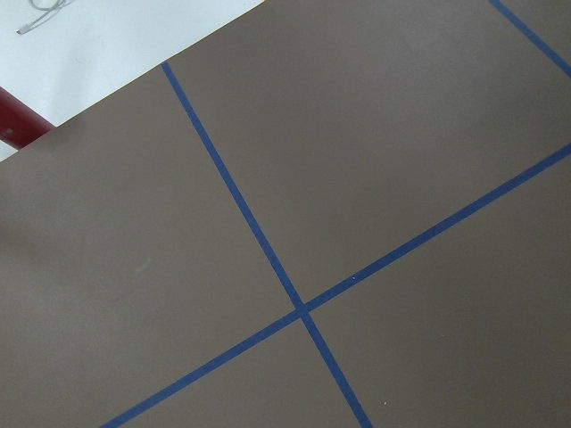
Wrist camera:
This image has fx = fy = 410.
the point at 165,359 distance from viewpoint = 46 cm.
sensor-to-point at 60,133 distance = 58 cm.
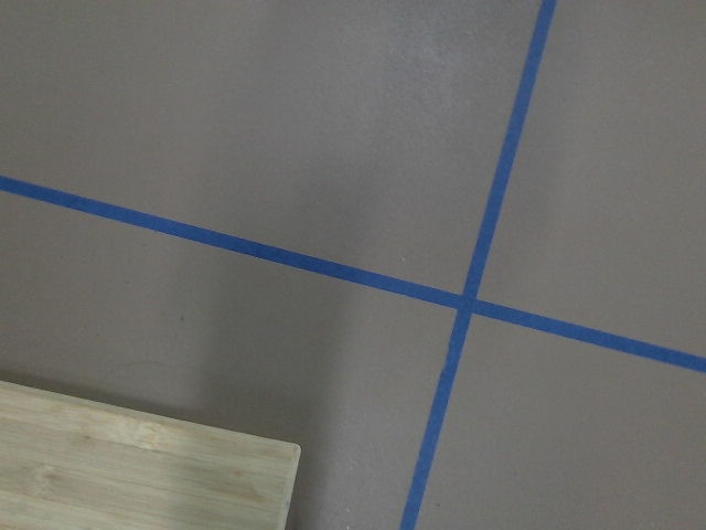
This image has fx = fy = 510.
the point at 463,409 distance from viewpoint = 35 cm.
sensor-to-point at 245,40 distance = 36 cm.
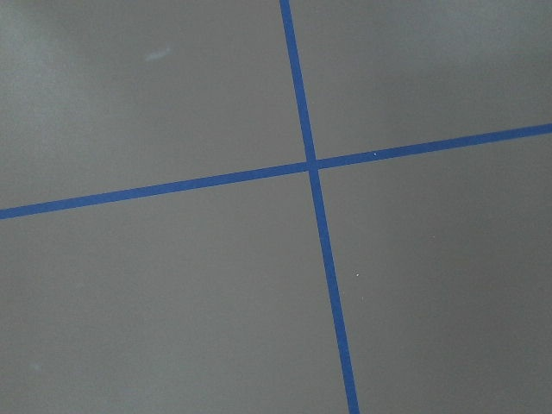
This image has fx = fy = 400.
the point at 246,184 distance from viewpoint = 42 cm.
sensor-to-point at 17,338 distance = 41 cm.
